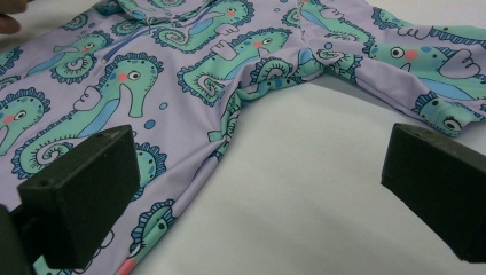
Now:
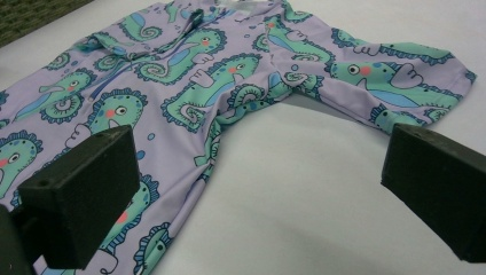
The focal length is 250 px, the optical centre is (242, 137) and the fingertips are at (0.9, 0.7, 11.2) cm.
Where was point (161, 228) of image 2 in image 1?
[164, 205]
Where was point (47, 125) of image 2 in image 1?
[56, 84]
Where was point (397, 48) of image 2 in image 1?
[452, 32]
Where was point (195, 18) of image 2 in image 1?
out of view
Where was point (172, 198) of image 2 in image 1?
[180, 174]
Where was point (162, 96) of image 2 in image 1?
[179, 64]
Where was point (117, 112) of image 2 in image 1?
[130, 77]
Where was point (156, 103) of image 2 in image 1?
[172, 71]
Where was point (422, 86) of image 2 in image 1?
[479, 78]
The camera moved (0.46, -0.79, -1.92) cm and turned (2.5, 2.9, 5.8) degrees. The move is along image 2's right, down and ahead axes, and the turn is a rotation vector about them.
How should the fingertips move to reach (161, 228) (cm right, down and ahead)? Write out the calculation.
In image 1: (164, 205)
Lens distortion: small
Without the rotation = (164, 205) rotated by (-2.5, -2.9, -5.8) degrees = (157, 227)
Parallax in x = 157 - 161 = -4 px, too small to triangulate
Depth by eye ≈ 14.3 cm
Right of the camera = (x - centre x) * depth / focal length = (161 - 242) * 14.3 / 250 = -4.6 cm
Down from the camera = (y - centre y) * depth / focal length = (228 - 137) * 14.3 / 250 = 5.2 cm
Offset = (right, down, depth) - fingertips = (-4.6, 5.2, 14.3) - (0.9, 0.7, 11.2) = (-5.5, 4.5, 3.1) cm
Between the fingers? no
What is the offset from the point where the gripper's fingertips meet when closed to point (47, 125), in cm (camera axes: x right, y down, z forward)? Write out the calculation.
In image 1: (56, 84)
Lens distortion: small
Without the rotation = (56, 84) rotated by (-2.5, -2.9, -5.8) degrees = (33, 114)
Parallax in x = 33 - 47 = -14 px
Pixels from centre = 33 - 242 = -209 px
Depth = (focal length * move right - pixels from centre * move ahead) / parallax = (250 * 0.46 - (-209) * (-1.92)) / (-14) = (115 - 401.28) / (-14) = -286.28 / (-14) = 20.4 cm
Right of the camera ≈ -16.1 cm
Down from the camera ≈ -1.0 cm
Offset = (right, down, depth) - fingertips = (-16.1, -1.0, 20.4) - (0.9, 0.7, 11.2) = (-17.0, -1.7, 9.2) cm
Between the fingers? no
